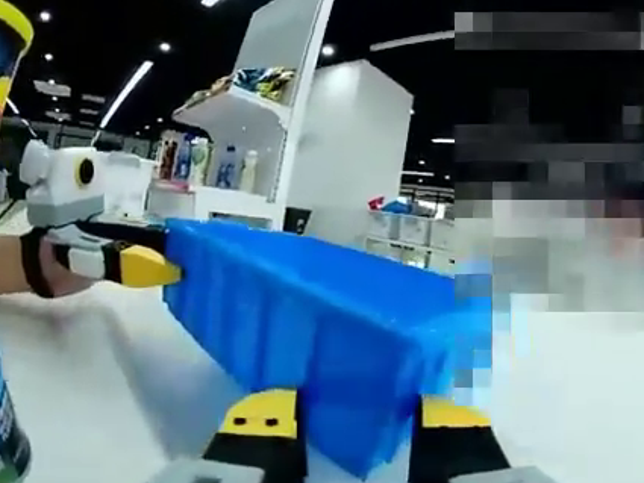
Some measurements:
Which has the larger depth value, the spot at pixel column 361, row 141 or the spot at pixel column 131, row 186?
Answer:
the spot at pixel column 361, row 141
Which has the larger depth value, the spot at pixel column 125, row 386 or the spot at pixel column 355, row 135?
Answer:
the spot at pixel column 355, row 135
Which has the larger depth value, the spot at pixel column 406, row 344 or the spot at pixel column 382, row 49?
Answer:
the spot at pixel column 382, row 49
